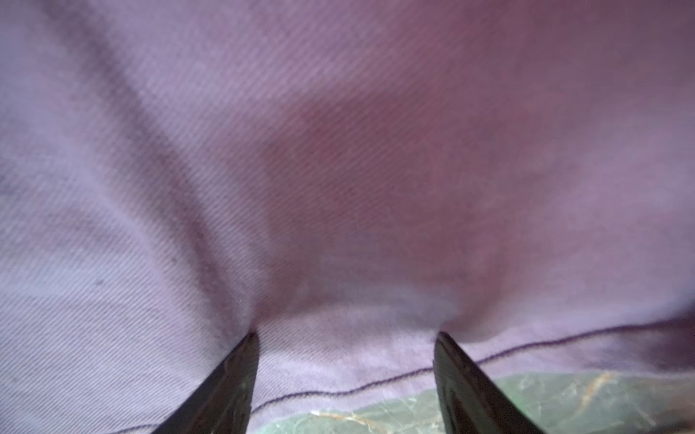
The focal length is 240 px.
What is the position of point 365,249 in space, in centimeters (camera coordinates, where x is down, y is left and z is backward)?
(1.3, -0.8, -8.6)

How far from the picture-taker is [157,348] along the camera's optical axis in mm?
97

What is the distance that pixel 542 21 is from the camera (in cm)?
6.5

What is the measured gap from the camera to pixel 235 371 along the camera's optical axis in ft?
0.244

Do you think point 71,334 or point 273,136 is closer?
point 273,136

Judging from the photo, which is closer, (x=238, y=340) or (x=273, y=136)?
(x=273, y=136)

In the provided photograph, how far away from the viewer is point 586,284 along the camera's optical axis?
0.328ft

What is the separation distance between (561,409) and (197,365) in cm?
18.6

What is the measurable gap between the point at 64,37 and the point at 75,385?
0.402 feet

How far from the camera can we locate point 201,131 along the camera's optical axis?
0.218ft

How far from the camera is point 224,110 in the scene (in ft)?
0.214

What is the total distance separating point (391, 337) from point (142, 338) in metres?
0.099

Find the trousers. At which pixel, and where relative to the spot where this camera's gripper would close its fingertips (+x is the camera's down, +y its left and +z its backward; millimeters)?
[338, 158], offset (-65, 1, 21)

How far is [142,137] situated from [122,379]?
99 millimetres

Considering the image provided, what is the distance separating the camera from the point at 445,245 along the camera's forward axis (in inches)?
3.46

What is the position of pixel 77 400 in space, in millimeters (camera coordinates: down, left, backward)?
(75, 113, -103)

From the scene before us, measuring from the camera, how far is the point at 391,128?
0.072 m
